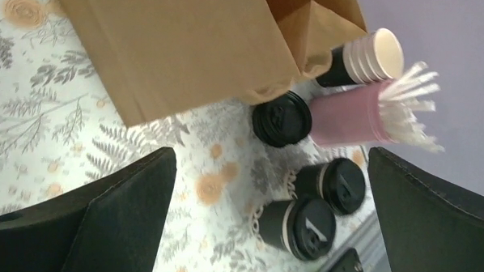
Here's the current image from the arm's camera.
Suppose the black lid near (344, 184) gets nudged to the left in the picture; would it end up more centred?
Yes
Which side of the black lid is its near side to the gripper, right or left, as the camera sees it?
Left
